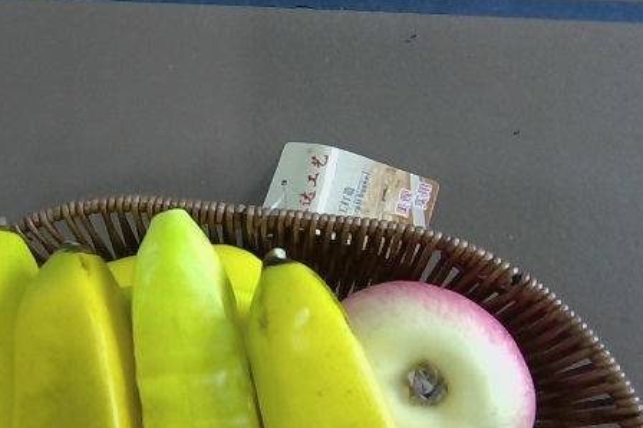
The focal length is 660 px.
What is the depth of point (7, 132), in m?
0.331
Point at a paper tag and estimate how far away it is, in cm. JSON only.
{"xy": [327, 180], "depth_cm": 29.6}
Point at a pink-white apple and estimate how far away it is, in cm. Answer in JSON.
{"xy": [452, 371], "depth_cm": 21.0}
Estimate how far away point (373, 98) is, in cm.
30.9
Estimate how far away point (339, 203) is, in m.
0.292
